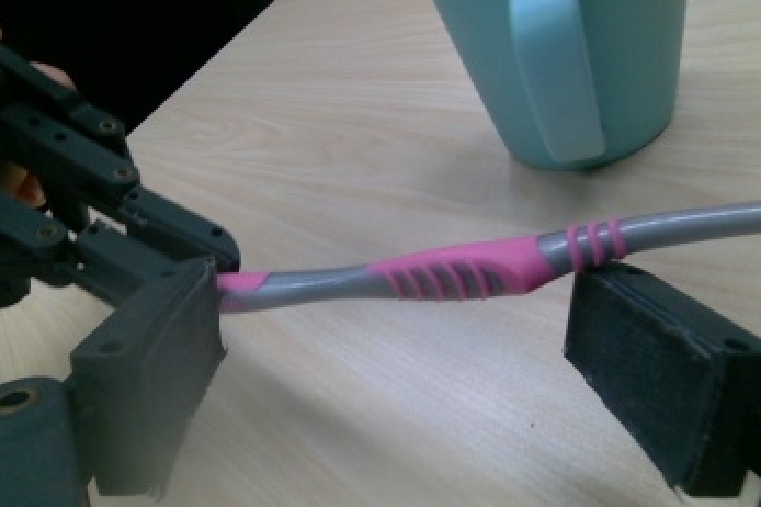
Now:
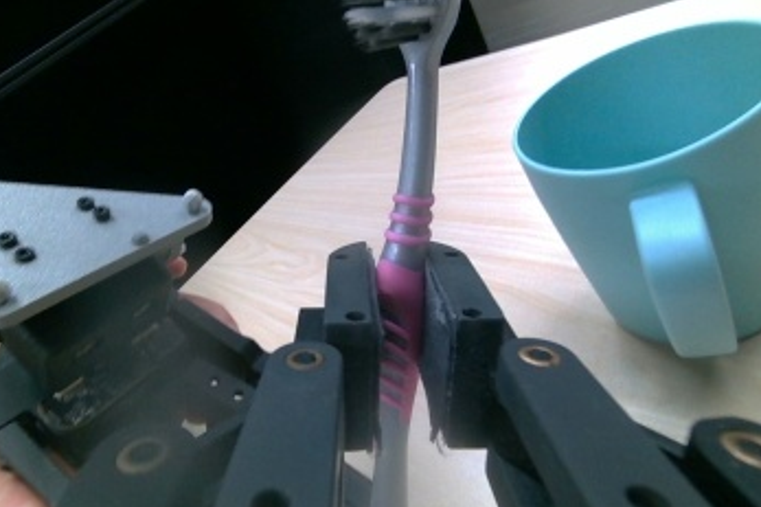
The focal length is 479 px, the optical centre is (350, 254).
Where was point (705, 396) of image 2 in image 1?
[577, 209]
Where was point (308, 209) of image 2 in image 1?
[232, 81]
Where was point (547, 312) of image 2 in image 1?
[448, 153]
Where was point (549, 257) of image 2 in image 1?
[459, 105]
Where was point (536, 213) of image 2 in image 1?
[453, 66]
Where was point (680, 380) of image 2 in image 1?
[558, 200]
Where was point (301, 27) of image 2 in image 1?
out of view
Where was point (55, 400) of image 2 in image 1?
out of view
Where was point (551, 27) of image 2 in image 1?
out of view
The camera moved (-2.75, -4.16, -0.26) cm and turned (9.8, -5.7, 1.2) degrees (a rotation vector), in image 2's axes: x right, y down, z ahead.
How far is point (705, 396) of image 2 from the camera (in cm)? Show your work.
In image 1: (577, 209)
Lens distortion: small
Without the rotation = (577, 209) rotated by (-9.8, 5.7, -1.2) degrees = (638, 285)
Shift in y = 285 - 396 = -111 px
Pixels from centre = 285 - 254 = 31 px
Depth = (focal length * move down - pixels from centre * move ahead) / shift = (479 * (-4.16) - 31 * (-0.26)) / (-111) = (-1992.64 - (-8.06)) / (-111) = -1984.58 / (-111) = 17.9 cm
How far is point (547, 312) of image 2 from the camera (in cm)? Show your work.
In image 1: (448, 153)
Lens distortion: small
Without the rotation = (448, 153) rotated by (-9.8, 5.7, -1.2) degrees = (495, 232)
Shift in y = 232 - 312 = -80 px
Pixels from centre = 232 - 254 = -22 px
Depth = (focal length * move down - pixels from centre * move ahead) / shift = (479 * (-4.16) - (-22) * (-0.26)) / (-80) = (-1992.64 - 5.72) / (-80) = -1998.36 / (-80) = 25.0 cm
